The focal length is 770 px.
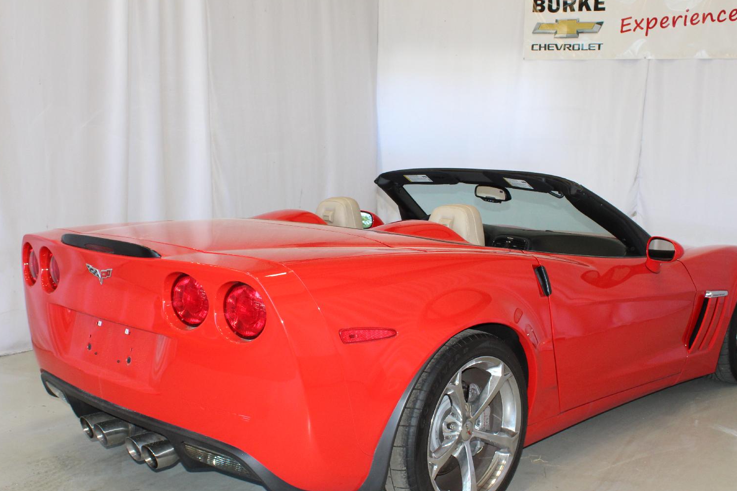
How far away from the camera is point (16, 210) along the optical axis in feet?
14.8

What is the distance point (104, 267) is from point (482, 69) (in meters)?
6.35

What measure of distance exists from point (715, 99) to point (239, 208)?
14.6 ft

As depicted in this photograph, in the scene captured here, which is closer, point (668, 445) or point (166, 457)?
point (166, 457)

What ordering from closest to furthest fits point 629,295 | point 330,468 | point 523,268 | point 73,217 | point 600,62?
point 330,468
point 523,268
point 629,295
point 73,217
point 600,62

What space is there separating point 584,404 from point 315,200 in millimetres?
4876

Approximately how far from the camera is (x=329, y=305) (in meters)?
1.92

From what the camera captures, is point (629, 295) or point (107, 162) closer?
point (629, 295)

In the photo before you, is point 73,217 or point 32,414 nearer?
point 32,414

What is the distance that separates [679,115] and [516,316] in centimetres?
558

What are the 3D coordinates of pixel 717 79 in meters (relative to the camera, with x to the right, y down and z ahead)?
(3.19, -1.51, 7.06)

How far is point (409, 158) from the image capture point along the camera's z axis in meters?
8.40

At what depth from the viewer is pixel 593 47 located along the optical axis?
742cm

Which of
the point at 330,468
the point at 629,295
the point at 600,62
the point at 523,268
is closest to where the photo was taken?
the point at 330,468

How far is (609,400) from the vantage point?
2.93 meters

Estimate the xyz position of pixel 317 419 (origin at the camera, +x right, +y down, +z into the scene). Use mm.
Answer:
(-127, 431, 1889)

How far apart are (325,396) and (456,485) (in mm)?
739

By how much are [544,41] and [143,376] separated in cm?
645

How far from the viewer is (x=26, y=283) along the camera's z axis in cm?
257

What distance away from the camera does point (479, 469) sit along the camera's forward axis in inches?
97.1

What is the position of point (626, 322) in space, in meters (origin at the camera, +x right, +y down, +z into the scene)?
(0.98, 0.29, 2.90)

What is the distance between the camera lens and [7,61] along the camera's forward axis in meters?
4.40

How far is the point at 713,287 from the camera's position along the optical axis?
3.53 metres
